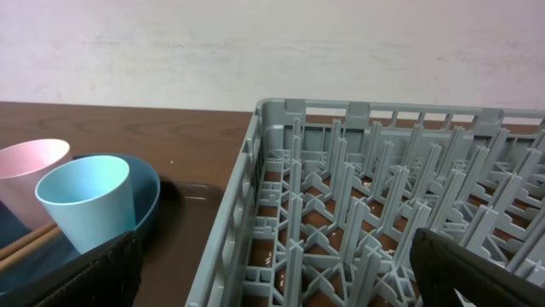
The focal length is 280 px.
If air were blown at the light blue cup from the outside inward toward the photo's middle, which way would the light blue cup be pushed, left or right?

Right.

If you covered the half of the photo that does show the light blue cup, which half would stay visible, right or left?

Right.

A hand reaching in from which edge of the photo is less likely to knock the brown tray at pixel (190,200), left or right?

Right.

